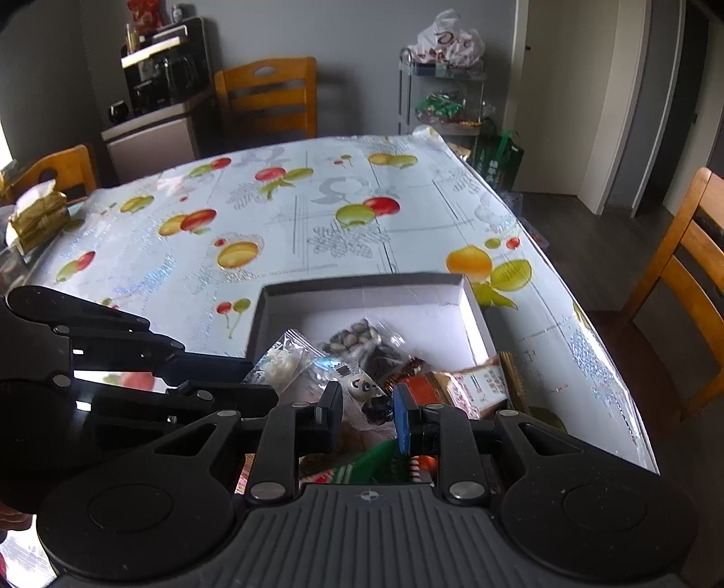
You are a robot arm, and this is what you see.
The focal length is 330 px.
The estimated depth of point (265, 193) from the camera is 0.503 m.
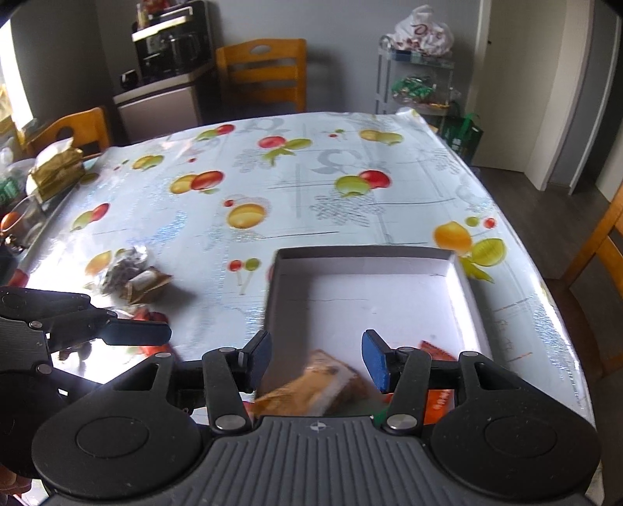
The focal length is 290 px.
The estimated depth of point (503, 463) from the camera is 0.037 m.
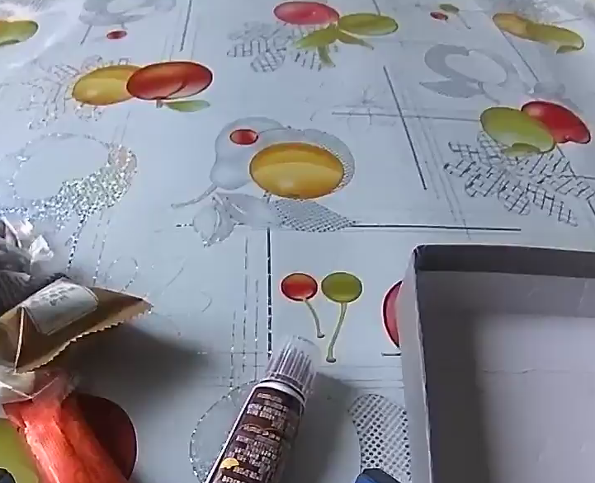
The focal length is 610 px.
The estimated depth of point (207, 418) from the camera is 0.240 m.
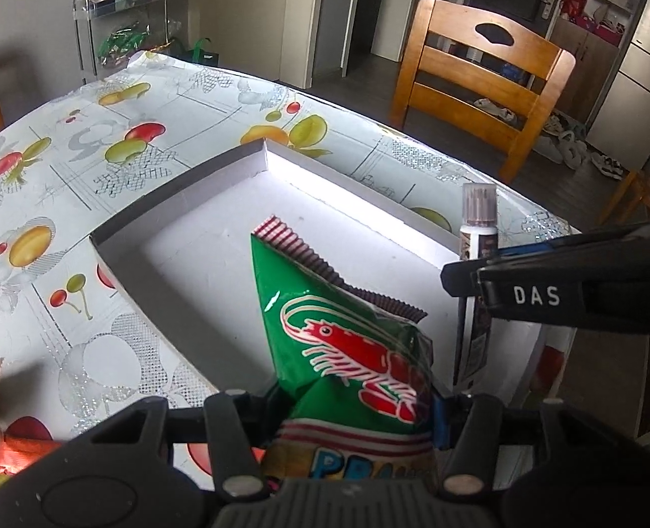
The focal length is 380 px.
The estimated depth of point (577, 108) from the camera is 2.474 m.
